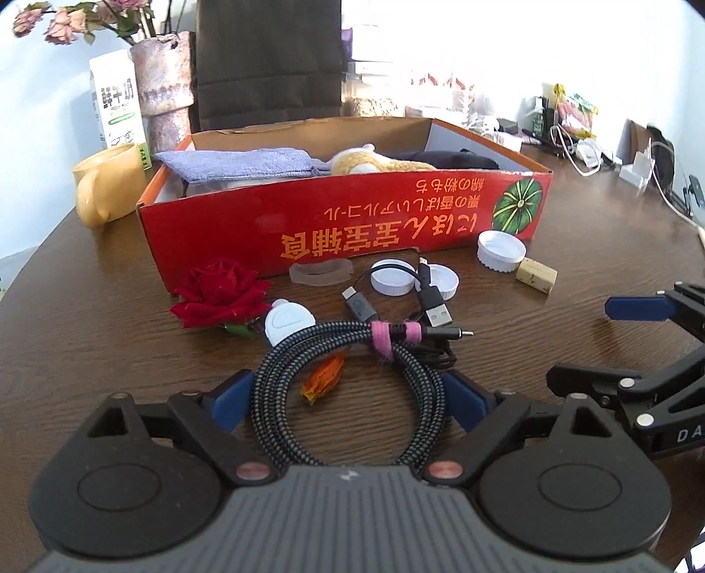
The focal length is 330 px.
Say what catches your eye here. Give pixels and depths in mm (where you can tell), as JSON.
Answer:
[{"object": "table", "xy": [88, 344], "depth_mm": 172}, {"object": "red box", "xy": [344, 220], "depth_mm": 212}, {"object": "coiled braided cable", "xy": [347, 388]}]

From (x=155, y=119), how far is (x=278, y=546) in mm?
635

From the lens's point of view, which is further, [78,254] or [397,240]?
[78,254]

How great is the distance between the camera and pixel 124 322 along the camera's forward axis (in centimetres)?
19.0

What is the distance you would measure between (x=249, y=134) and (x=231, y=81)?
0.695 feet

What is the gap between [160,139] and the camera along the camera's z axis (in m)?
0.475

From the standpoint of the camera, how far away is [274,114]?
0.503 m

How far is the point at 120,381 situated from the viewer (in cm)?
15.4

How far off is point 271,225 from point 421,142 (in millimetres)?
316

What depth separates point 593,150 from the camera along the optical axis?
0.588 m

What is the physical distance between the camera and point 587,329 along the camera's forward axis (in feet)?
0.627

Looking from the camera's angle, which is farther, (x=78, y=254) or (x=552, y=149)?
(x=552, y=149)

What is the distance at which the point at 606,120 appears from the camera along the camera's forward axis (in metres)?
0.726

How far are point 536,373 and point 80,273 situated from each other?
0.375 m

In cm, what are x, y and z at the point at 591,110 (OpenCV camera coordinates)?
(72.6, -55.2, 67.1)

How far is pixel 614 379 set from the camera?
0.359 feet

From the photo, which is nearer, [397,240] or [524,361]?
[524,361]

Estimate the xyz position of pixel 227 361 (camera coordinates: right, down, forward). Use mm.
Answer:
(-68, 37, 171)
